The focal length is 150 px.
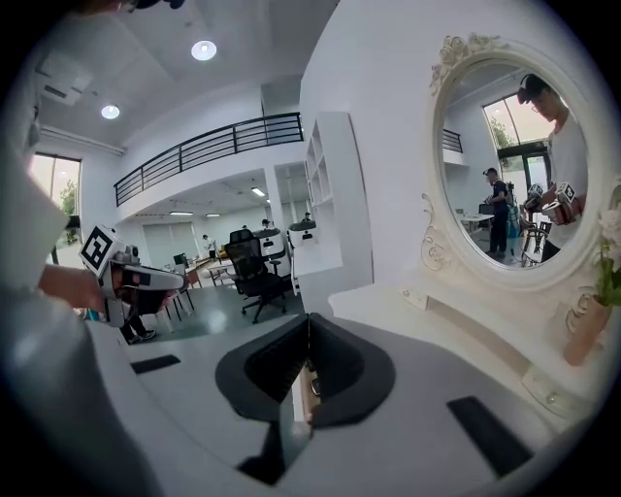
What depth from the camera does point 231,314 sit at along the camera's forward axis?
1996 millimetres

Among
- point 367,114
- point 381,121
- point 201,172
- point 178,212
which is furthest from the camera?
point 178,212

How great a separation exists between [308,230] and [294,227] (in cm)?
24.0

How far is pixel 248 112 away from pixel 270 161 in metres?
1.74

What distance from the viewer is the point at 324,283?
3.551 ft

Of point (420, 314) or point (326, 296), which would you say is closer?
point (420, 314)

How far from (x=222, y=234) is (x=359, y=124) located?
21.061 feet

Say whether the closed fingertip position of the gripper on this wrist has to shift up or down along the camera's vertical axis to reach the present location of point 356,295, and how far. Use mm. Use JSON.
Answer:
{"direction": "down", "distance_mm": 190}

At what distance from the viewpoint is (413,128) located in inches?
16.62

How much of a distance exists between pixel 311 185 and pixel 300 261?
89.8 centimetres

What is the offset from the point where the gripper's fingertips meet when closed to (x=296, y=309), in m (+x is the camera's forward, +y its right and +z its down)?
(1.794, -0.172, 0.839)

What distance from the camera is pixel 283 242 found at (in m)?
2.60

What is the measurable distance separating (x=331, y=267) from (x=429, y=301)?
714mm

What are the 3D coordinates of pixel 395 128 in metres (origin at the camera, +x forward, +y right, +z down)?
(0.522, 0.399, -0.536)

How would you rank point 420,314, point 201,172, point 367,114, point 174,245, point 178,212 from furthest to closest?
point 174,245 > point 178,212 > point 201,172 > point 367,114 > point 420,314

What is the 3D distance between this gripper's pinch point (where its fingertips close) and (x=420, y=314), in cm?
54.6

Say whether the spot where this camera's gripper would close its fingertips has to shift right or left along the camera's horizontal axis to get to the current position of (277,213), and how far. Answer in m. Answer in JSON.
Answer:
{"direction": "left", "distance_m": 0.667}

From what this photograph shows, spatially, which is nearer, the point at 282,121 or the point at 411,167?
the point at 411,167

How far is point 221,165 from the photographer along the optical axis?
2.79 metres

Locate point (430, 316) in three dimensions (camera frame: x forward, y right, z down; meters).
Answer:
(0.392, 0.417, 0.253)

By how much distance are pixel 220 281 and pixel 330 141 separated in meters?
4.05

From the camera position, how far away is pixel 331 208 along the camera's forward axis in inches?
66.40

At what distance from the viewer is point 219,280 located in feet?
11.60

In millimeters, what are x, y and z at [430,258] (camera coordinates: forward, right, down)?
(494, 486, 60)

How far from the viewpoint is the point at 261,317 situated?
180.5 cm

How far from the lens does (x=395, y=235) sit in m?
0.75

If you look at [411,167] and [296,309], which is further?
[296,309]
